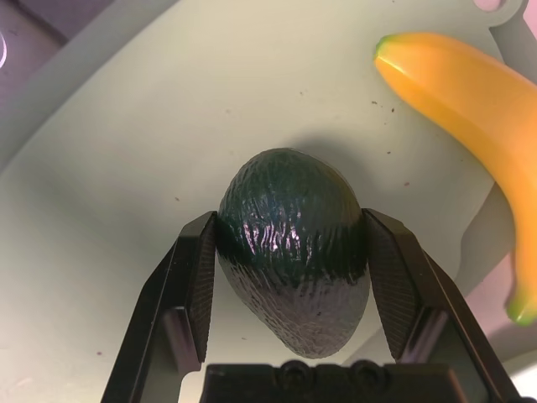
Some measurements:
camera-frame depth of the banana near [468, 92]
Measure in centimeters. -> Its depth is about 14.5 cm.
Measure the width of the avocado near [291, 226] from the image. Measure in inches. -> Just about 2.8 in.
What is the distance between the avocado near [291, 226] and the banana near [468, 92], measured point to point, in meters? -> Around 0.106 m.
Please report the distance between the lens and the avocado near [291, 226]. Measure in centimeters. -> It's about 10.8 cm away.
